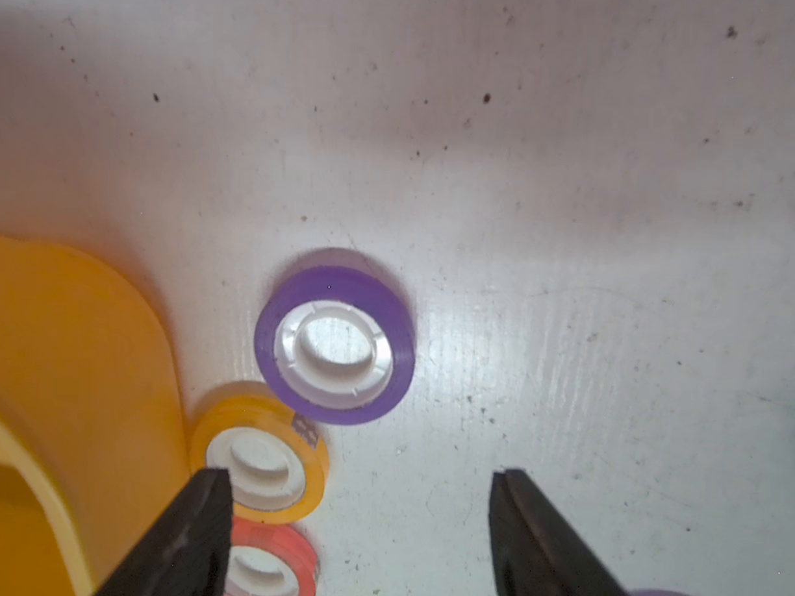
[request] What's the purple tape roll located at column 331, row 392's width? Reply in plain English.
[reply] I'd estimate 5.2 centimetres.
